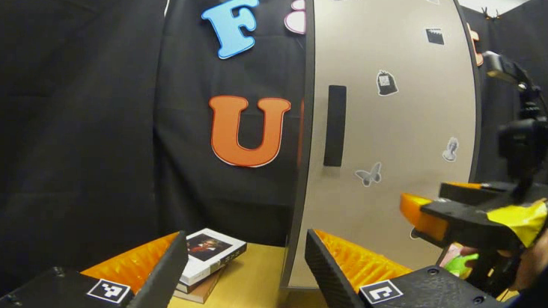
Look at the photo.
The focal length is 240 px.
the beige cabinet door near (391, 157) distance from viewpoint	37.8 centimeters.
depth to the point at (162, 57)	86.8 centimeters.
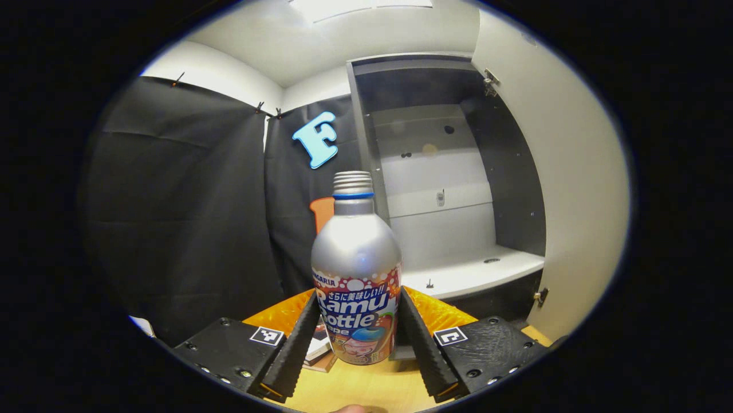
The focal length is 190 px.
the open cabinet near (452, 229) distance from viewpoint	52.6 centimeters.
depth to the point at (400, 151)	59.1 centimeters.
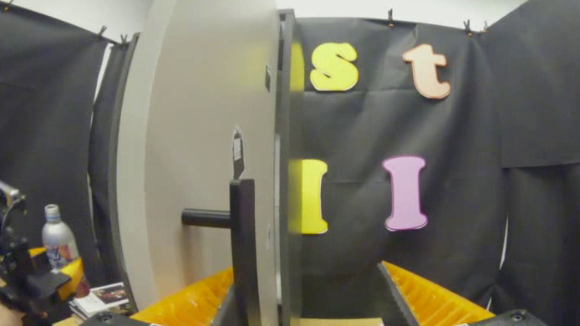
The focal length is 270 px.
the point at (456, 155) distance from viewpoint	81.8 centimeters.
depth to the point at (272, 91)	40.6 centimeters.
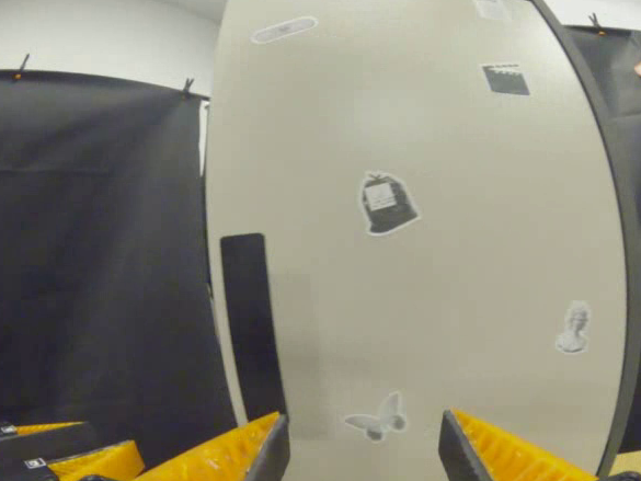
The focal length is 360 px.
the point at (558, 480) distance from viewpoint	6.7 centimeters.
depth to the point at (92, 126)	102.6 centimeters.
